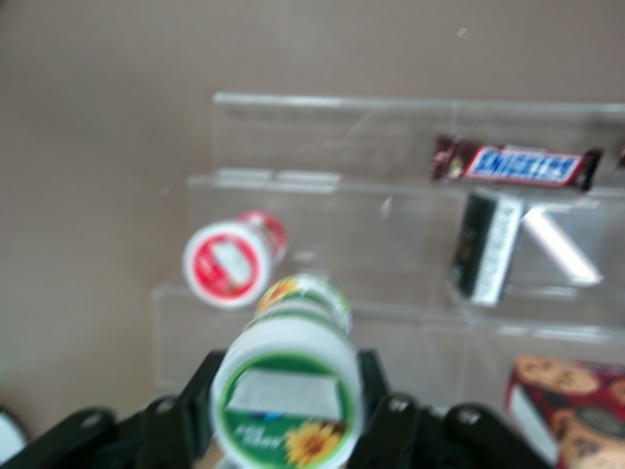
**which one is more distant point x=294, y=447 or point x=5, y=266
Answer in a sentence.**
My answer is point x=5, y=266.

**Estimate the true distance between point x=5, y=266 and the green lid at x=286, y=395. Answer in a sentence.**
My estimate is 0.497 meters.

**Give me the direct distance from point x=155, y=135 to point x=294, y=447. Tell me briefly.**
Just about 0.374 meters.

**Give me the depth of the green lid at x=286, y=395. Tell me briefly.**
Roughly 0.124 meters from the viewpoint.

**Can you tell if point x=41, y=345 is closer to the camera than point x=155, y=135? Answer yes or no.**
no

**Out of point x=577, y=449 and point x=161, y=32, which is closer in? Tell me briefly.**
Closer: point x=577, y=449

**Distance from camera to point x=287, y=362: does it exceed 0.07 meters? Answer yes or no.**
yes

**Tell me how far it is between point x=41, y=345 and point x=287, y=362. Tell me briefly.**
Around 0.495 meters.

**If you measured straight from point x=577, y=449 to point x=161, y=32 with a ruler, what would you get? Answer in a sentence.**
I'd say 0.475 meters.

